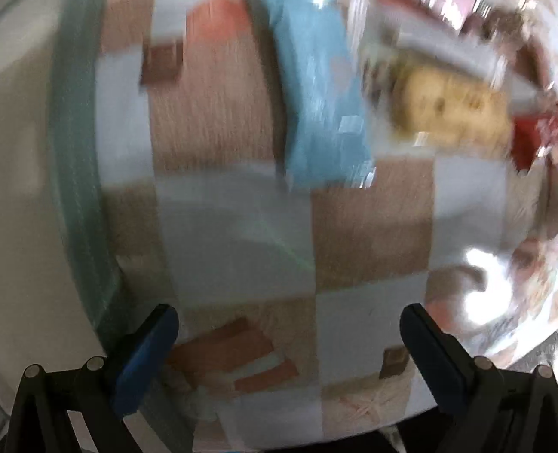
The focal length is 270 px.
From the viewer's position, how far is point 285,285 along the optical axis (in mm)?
123

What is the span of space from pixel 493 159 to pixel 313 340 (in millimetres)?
149

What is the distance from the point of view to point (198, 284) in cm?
11.9

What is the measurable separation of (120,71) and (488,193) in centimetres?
20.8

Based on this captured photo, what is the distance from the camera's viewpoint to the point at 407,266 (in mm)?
127

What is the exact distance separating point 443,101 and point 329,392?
6.90 inches

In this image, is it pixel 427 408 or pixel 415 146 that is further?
pixel 427 408

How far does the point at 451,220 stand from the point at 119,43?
0.196 m

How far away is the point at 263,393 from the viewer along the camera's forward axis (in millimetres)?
139

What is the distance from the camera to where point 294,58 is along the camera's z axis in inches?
3.44

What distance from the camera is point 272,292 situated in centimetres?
12.3

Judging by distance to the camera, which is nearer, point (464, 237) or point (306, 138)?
point (306, 138)

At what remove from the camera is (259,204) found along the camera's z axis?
0.371ft

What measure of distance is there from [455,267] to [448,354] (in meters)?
0.087

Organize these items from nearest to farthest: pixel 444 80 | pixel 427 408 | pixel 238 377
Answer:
pixel 444 80 < pixel 238 377 < pixel 427 408

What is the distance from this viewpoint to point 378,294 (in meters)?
0.129

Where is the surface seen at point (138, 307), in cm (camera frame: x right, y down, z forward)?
(-7.3, 4.2, 11.9)

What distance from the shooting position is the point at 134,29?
0.087m

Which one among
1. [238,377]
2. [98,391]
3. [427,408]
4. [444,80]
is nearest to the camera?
[98,391]

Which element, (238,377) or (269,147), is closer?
(269,147)

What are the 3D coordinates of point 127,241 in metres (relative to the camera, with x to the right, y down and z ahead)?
(-0.072, 0.007, 0.111)

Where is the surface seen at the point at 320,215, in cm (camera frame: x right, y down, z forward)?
(1.8, -0.5, 11.7)

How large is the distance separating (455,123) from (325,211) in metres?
0.075
